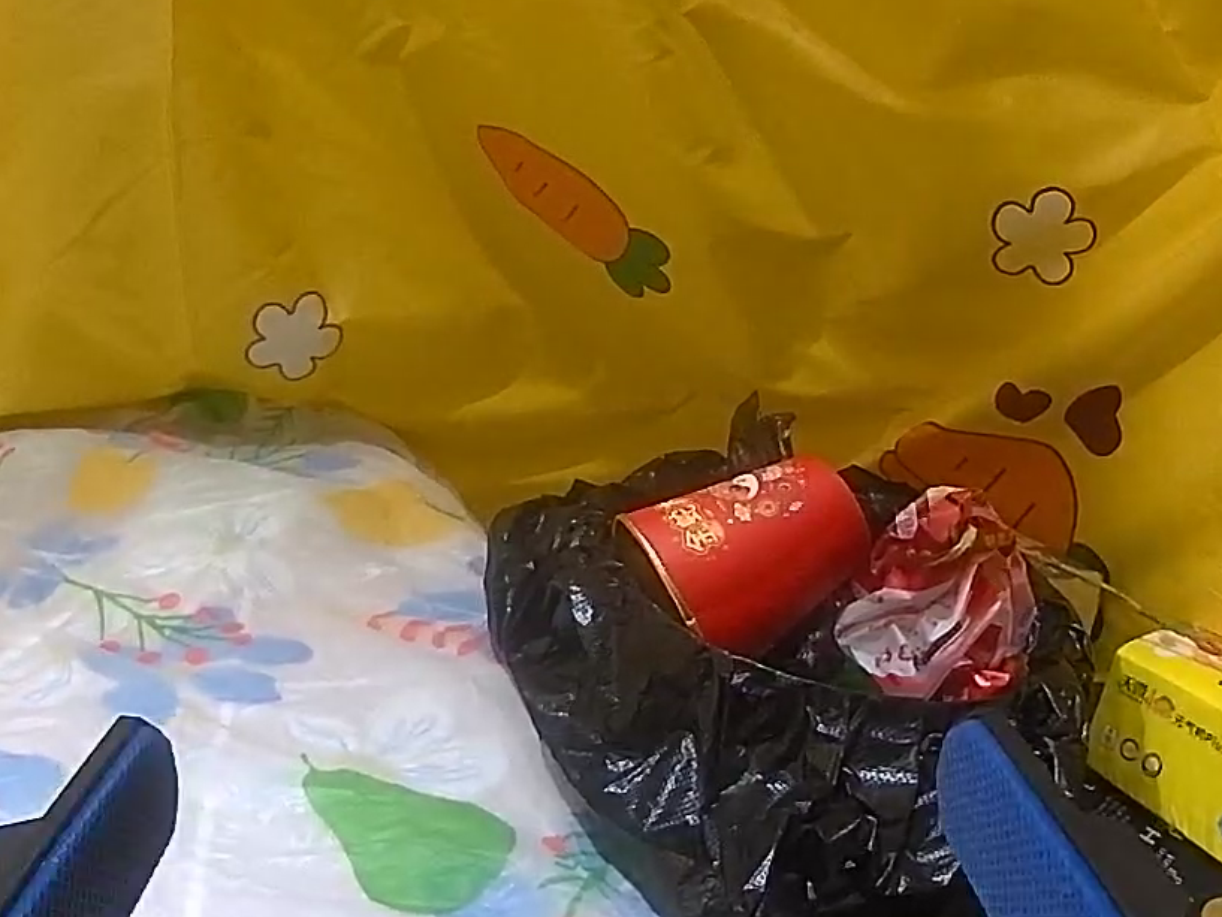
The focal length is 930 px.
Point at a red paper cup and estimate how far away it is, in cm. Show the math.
Pixel: (747, 552)
Opposite edges: (720, 483), (807, 614)
Span in pixels = √((807 − 720)² + (614 − 483)²) = 157 px
True span ≈ 6.1 cm
Depth = focal length × true span / span in pixels = 930 × 6.1 / 157 = 36.1 cm
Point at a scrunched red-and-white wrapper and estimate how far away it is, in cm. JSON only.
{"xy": [937, 620], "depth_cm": 32.7}
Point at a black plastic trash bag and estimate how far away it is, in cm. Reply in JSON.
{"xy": [771, 808], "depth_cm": 28.2}
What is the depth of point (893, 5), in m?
0.450
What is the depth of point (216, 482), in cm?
53.7
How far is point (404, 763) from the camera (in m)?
0.332
